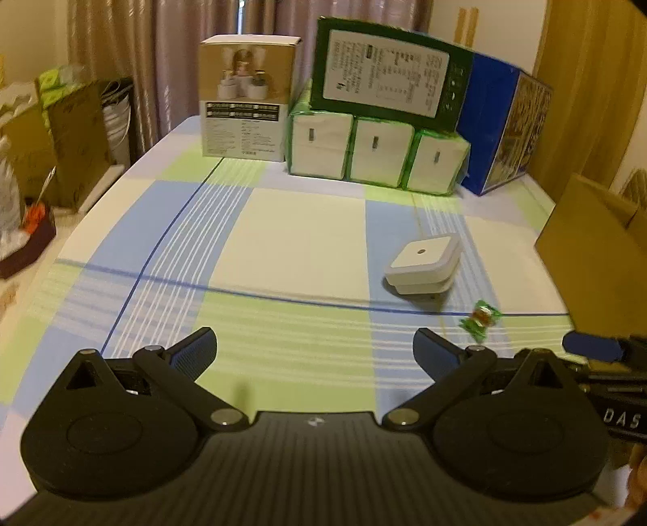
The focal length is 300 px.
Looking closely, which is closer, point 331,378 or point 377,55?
point 331,378

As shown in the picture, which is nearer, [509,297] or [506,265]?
[509,297]

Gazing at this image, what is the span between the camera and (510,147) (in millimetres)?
418

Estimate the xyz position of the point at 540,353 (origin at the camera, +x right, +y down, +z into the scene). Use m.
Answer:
(0.073, 0.032, 0.075)

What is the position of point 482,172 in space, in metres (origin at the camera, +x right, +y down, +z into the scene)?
(0.267, -0.136, 0.422)

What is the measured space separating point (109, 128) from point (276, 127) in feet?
3.559

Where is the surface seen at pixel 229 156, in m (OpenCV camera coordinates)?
(-0.134, -0.154, 0.433)

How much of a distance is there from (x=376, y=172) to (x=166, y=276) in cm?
30.1

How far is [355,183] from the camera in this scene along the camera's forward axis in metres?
0.416

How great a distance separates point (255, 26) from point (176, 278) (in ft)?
4.096

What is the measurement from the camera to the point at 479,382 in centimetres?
7.3

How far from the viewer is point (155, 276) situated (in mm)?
258

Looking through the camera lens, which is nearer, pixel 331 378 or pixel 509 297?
pixel 331 378

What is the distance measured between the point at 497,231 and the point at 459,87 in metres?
0.207

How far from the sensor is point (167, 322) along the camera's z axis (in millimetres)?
226

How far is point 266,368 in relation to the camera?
0.690ft

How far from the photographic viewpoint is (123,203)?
33.1 cm

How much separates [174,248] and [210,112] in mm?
222

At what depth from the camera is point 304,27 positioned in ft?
3.392

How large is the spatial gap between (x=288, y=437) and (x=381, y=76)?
38.0 centimetres

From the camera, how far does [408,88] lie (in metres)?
0.326

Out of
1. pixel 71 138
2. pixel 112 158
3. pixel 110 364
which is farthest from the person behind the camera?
pixel 112 158

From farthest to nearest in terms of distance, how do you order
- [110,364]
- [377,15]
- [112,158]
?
[112,158] > [377,15] > [110,364]
